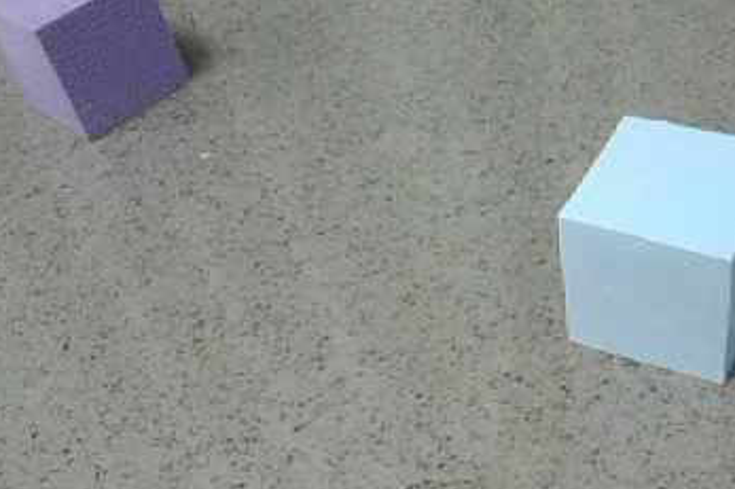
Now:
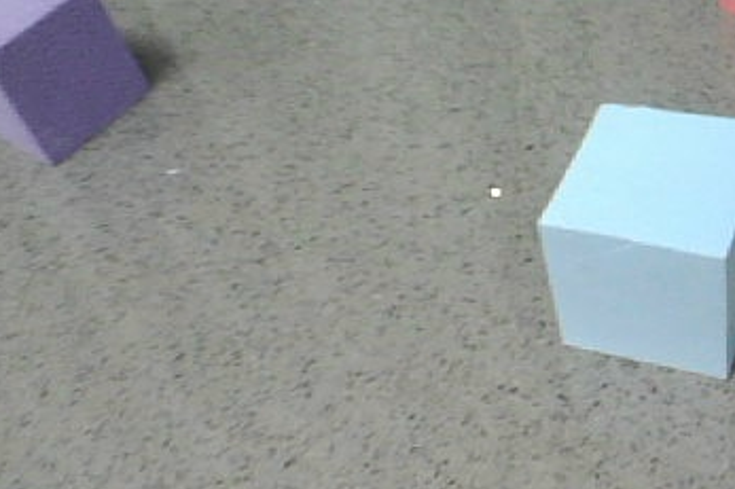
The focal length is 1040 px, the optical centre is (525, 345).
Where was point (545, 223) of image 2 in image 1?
[563, 217]
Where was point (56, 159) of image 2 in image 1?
[93, 135]
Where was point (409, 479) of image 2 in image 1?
[412, 451]
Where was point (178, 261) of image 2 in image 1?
[205, 236]
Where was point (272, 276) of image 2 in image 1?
[294, 257]
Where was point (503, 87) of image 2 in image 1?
[528, 104]
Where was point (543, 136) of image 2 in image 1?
[563, 152]
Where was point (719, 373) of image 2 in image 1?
[716, 378]
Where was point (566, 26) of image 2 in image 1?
[593, 53]
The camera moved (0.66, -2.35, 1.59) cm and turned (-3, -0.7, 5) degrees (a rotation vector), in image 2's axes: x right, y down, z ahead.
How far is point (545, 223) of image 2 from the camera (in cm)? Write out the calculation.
In image 1: (563, 217)
Lens distortion: small
With the camera's turn undone = (563, 217) rotated by (3, 0.7, -5) degrees = (562, 158)
Shift in y = 158 - 223 = -65 px
Pixels from centre = 158 - 345 = -187 px
Depth = (focal length * move down - pixels from centre * move ahead) / shift = (1040 * (-2.35) - (-187) * 1.59) / (-65) = (-2444 - (-297.33)) / (-65) = -2146.67 / (-65) = 33.0 cm
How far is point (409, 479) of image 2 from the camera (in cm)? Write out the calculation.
In image 1: (412, 451)
Lens distortion: small
With the camera's turn undone = (412, 451) rotated by (3, 0.7, -5) degrees = (433, 405)
Shift in y = 405 - 479 = -74 px
Pixels from centre = 405 - 345 = 60 px
Depth = (focal length * move down - pixels from centre * move ahead) / shift = (1040 * (-2.35) - 60 * 1.59) / (-74) = (-2444 - 95.4) / (-74) = -2539.4 / (-74) = 34.3 cm
